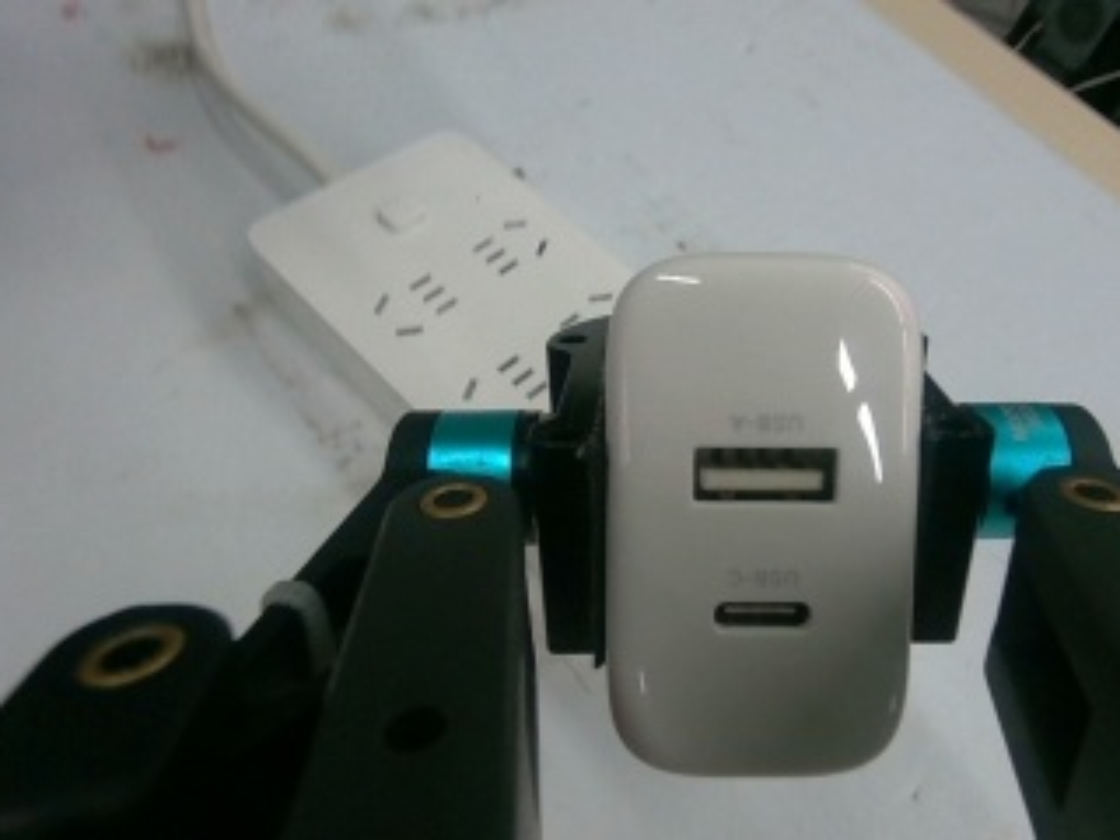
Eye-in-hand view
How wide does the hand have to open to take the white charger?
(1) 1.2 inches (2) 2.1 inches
1
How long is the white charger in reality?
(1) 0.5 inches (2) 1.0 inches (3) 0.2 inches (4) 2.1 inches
4
